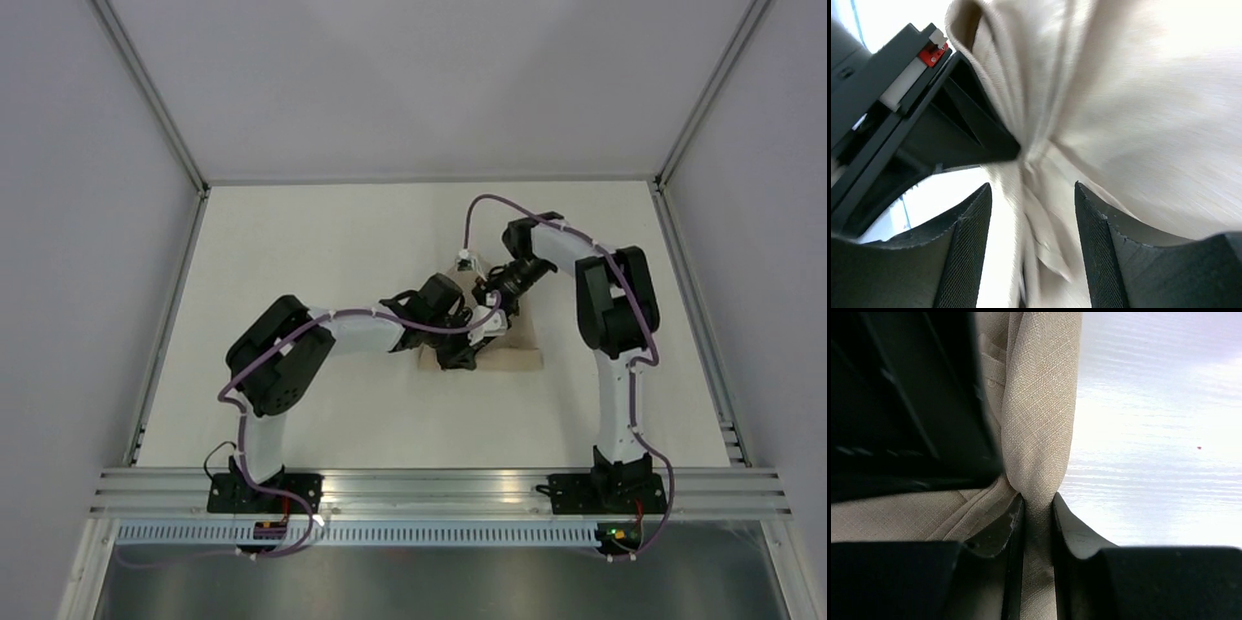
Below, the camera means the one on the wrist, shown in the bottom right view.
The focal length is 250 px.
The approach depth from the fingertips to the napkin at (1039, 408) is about 24 millimeters.
